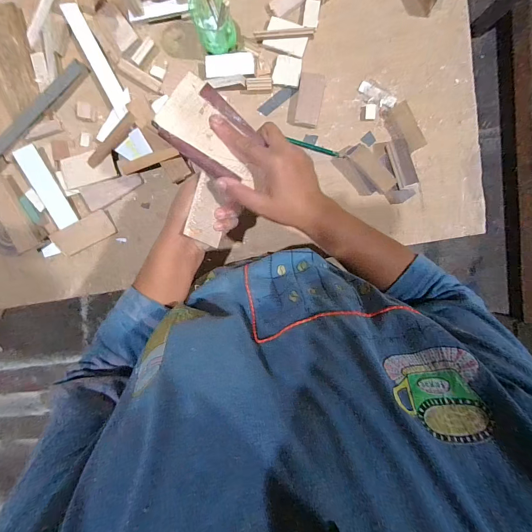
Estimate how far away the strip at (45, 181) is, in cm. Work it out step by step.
Edge pixels: (21, 147), (69, 225)
Actual span ≈ 16.0 cm
Span in pixels = √((69 − 21)² + (225 − 147)²) = 92 px
Focal length ≈ 290 px
Depth = focal length × actual span ÷ span in pixels = 290 × 16.0 ÷ 92 = 50.4 cm
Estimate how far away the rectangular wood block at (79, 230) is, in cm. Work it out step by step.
Edge pixels: (57, 247), (111, 219)
Actual span ≈ 11.0 cm
Span in pixels = √((111 − 57)² + (247 − 219)²) = 61 px
Depth = focal length × actual span ÷ span in pixels = 290 × 11.0 ÷ 61 = 52.3 cm
